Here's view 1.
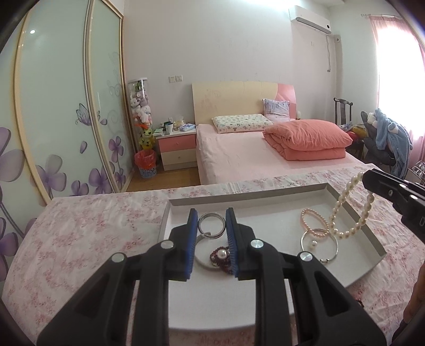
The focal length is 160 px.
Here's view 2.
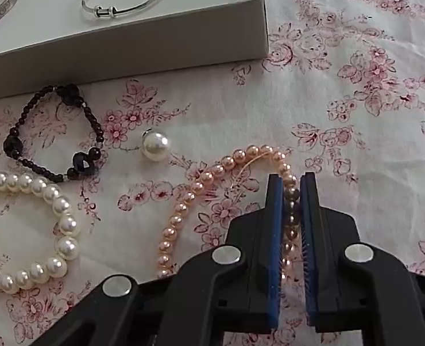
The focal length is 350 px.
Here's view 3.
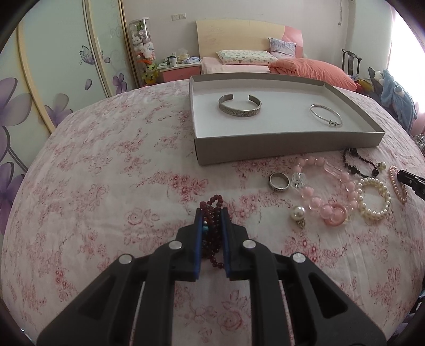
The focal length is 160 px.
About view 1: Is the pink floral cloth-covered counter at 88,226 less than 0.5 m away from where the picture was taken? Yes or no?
Yes
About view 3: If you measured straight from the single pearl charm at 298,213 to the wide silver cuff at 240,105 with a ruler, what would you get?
0.190 m
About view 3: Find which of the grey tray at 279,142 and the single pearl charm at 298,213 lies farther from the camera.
The grey tray
